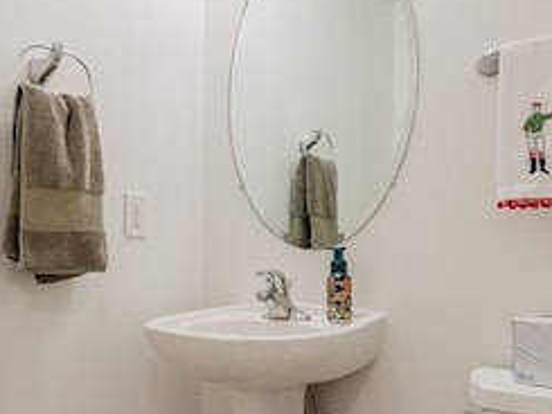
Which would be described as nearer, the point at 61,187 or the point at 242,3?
the point at 61,187

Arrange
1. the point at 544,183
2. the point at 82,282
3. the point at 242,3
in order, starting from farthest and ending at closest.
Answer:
1. the point at 242,3
2. the point at 82,282
3. the point at 544,183

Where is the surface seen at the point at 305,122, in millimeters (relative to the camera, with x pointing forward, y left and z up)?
(1666, -84, 230)

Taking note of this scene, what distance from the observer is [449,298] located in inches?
54.2

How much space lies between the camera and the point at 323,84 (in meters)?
1.65

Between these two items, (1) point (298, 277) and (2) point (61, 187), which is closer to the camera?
(2) point (61, 187)

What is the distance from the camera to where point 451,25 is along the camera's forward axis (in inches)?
56.4

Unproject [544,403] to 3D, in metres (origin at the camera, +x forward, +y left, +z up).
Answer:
(1.05, -0.49, -0.36)

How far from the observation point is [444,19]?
1.45 meters

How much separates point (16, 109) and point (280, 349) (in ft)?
2.60

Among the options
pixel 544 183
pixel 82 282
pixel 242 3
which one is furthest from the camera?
pixel 242 3

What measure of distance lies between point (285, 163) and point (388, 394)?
2.26 feet

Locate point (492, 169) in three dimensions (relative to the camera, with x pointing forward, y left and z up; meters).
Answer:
(1.34, -0.49, 0.08)

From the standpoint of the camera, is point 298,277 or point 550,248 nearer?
point 550,248

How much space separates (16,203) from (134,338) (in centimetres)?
52

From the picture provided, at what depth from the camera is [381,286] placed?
1.48m

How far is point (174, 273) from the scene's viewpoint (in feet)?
5.72

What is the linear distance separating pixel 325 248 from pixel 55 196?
2.26 ft

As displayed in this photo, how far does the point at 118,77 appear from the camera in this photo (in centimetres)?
160

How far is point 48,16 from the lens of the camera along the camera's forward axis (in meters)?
1.45

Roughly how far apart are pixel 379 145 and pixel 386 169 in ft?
0.22

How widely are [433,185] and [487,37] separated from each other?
36 cm

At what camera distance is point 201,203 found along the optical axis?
1.84 meters
